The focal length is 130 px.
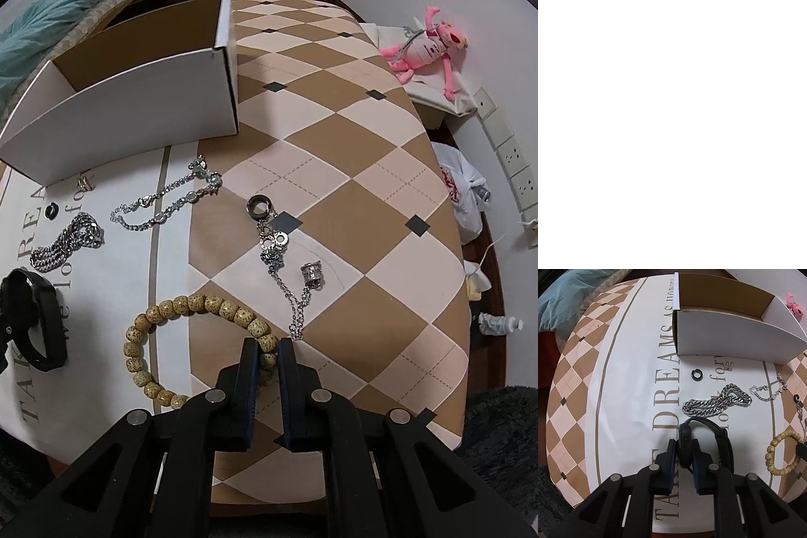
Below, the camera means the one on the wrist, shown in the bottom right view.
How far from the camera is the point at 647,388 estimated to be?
0.471 ft

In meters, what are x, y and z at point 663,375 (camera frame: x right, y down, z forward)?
(-0.010, -0.033, 0.146)

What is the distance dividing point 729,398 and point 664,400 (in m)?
0.07

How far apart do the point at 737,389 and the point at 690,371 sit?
6.0 centimetres

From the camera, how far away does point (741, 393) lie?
5.36 inches

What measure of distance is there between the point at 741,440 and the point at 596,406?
18.1cm

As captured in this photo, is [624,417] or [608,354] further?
[608,354]

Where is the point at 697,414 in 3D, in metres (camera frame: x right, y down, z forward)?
(0.026, 0.012, 0.133)

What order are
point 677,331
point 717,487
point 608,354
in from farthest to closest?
1. point 608,354
2. point 677,331
3. point 717,487

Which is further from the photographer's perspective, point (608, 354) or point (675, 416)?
point (608, 354)

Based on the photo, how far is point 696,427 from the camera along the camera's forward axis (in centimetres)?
13.1

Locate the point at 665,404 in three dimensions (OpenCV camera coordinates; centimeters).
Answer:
(-0.8, 0.1, 13.8)

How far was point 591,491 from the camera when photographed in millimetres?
117

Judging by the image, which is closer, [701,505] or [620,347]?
[701,505]

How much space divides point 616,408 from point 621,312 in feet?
0.63

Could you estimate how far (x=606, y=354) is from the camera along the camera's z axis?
16.0cm

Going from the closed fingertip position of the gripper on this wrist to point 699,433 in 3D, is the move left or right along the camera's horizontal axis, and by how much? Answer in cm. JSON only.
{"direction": "right", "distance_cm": 1.9}

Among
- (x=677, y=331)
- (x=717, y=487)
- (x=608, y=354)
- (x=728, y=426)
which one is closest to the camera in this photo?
(x=717, y=487)

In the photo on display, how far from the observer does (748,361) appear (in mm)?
146

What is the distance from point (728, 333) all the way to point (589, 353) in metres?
0.20

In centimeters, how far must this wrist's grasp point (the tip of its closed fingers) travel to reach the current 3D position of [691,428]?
1.9

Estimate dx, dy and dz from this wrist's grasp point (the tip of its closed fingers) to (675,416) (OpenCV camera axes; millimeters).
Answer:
(-6, -27, 6)

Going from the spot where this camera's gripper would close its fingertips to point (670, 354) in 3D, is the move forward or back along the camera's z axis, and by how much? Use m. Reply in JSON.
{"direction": "forward", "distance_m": 0.025}

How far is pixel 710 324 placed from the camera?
0.10 metres

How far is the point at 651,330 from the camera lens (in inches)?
6.50

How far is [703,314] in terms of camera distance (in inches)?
3.33

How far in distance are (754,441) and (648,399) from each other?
0.440 feet
